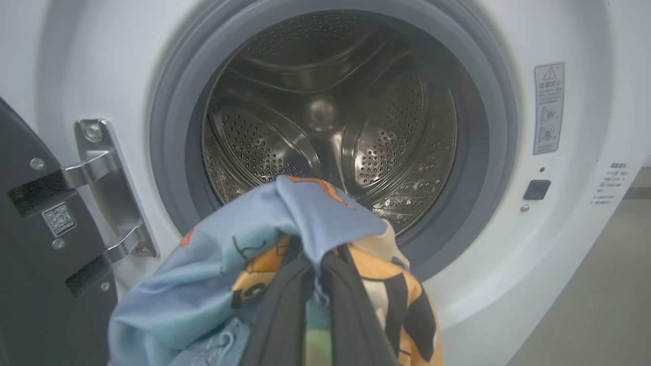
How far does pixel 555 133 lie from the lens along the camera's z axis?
217mm

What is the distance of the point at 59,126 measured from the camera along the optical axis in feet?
0.560

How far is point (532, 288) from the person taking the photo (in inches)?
11.58

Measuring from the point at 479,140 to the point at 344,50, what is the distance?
292mm

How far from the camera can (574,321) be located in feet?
1.964

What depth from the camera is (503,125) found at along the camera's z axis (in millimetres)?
207

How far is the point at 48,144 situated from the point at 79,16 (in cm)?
9.2

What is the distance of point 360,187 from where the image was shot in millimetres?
596

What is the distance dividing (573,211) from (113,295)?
1.396 feet

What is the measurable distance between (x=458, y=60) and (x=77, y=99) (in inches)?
10.86

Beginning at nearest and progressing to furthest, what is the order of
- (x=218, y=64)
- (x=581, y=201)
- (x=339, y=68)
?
(x=218, y=64) → (x=581, y=201) → (x=339, y=68)

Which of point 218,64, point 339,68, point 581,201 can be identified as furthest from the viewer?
point 339,68

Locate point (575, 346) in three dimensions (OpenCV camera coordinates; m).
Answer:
(0.561, 0.368, 0.546)

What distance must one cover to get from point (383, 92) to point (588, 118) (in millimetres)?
323

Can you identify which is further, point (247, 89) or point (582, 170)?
point (247, 89)

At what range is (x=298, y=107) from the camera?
0.484 m

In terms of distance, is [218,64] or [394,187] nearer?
[218,64]

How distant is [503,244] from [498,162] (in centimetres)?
10.9

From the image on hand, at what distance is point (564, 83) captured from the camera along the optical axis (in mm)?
194

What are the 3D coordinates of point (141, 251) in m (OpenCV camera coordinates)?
(-0.176, 0.066, 0.239)

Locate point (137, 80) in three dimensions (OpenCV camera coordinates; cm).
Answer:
(-13.0, -7.1, 16.9)

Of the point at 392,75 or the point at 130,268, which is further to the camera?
the point at 392,75

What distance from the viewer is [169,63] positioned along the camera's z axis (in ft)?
0.539
